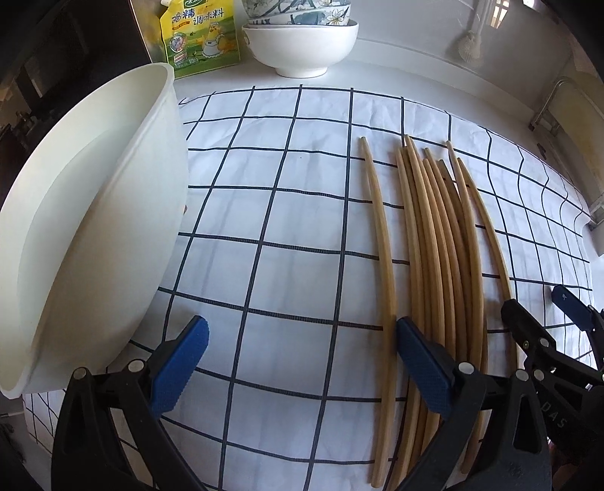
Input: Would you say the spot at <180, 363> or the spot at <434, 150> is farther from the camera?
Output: the spot at <434, 150>
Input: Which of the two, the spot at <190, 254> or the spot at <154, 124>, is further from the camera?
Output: the spot at <190, 254>
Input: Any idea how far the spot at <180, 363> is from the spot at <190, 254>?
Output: 3 inches
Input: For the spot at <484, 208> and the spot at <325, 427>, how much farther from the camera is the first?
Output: 2 inches
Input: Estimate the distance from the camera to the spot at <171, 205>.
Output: 4 inches
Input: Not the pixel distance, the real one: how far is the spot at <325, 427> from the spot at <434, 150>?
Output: 8 inches
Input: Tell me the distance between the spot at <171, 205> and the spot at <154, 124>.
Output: 2 inches
